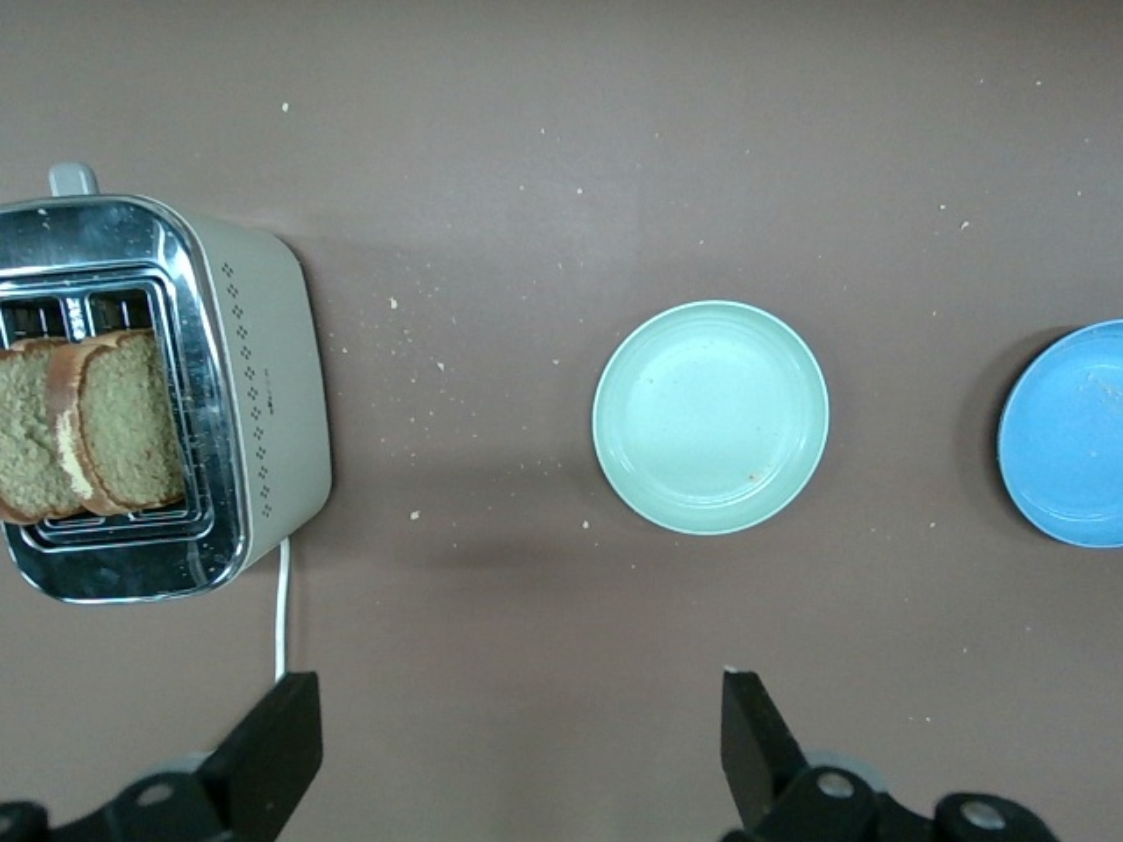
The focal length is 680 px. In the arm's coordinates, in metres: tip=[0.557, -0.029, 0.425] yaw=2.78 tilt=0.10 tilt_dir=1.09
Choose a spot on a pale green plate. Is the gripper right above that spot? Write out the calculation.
Pale green plate: pixel (711, 416)
Going straight down, the gripper lands at: (560, 407)
Error right in the picture ≈ 0.129 m
Error up in the picture ≈ -0.010 m
Picture right, in the arm's axes = (cos(yaw), sin(yaw)) = (cos(2.78), sin(2.78)) = (-0.935, 0.354)
Picture up, in the arm's axes = (-sin(yaw), cos(yaw)) = (-0.354, -0.935)
Move = error right × picture right + error up × picture up = 0.129 × (-0.935, 0.354) + (-0.010) × (-0.354, -0.935) = (-0.117, 0.055) m
Target = tip + move = (0.557, -0.029) + (-0.117, 0.055) = (0.440, 0.026) m
Length of the move = √((-0.117)² + 0.055²) = 0.129 m
Lined up (within 0.02 m)? 0.129 ≥ 0.02, so no
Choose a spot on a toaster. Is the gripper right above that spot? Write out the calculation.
Toaster: pixel (95, 262)
Going straight down, the gripper lands at: (560, 407)
Error right in the picture ≈ -0.263 m
Error up in the picture ≈ 0.121 m
Picture right, in the arm's axes = (cos(yaw), sin(yaw)) = (cos(2.78), sin(2.78)) = (-0.935, 0.354)
Picture up, in the arm's axes = (-sin(yaw), cos(yaw)) = (-0.354, -0.935)
Move = error right × picture right + error up × picture up = -0.263 × (-0.935, 0.354) + 0.121 × (-0.354, -0.935) = (0.203, -0.206) m
Target = tip + move = (0.557, -0.029) + (0.203, -0.206) = (0.760, -0.235) m
Length of the move = √(0.203² + (-0.206)²) = 0.289 m
Lined up (within 0.02 m)? 0.289 ≥ 0.02, so no
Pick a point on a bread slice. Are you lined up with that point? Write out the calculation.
Bread slice: pixel (107, 381)
Going straight down, the gripper lands at: (560, 407)
Error right in the picture ≈ -0.250 m
Error up in the picture ≈ 0.053 m
Picture right, in the arm's axes = (cos(yaw), sin(yaw)) = (cos(2.78), sin(2.78)) = (-0.935, 0.354)
Picture up, in the arm's axes = (-sin(yaw), cos(yaw)) = (-0.354, -0.935)
Move = error right × picture right + error up × picture up = -0.250 × (-0.935, 0.354) + 0.053 × (-0.354, -0.935) = (0.215, -0.138) m
Target = tip + move = (0.557, -0.029) + (0.215, -0.138) = (0.772, -0.167) m
Length of the move = √(0.215² + (-0.138)²) = 0.255 m
Lined up (within 0.02 m)? 0.255 ≥ 0.02, so no
